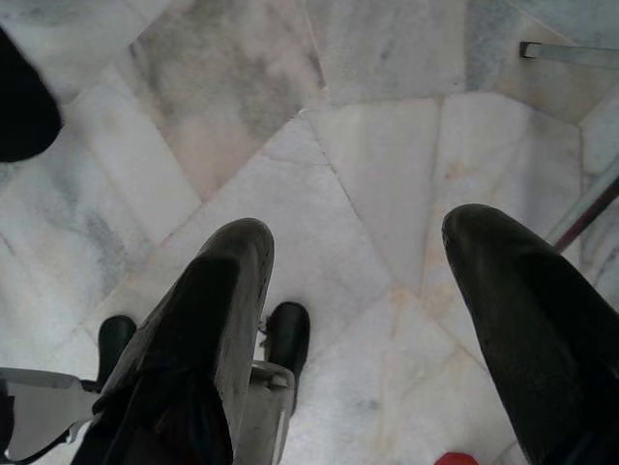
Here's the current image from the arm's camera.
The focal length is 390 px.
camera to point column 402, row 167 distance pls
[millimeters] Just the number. 647
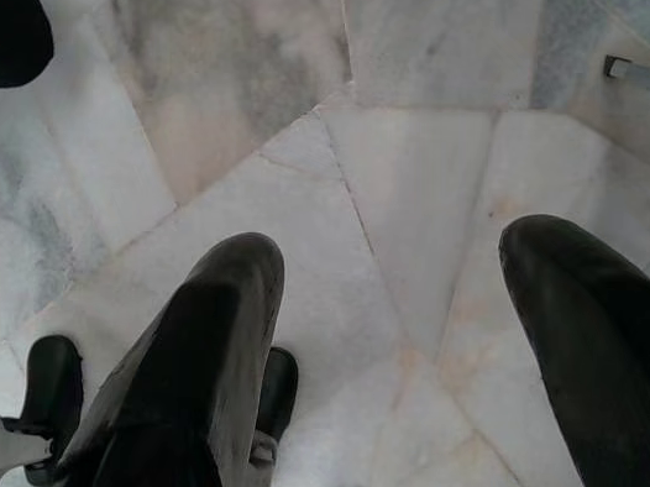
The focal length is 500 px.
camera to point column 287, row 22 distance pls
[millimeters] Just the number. 670
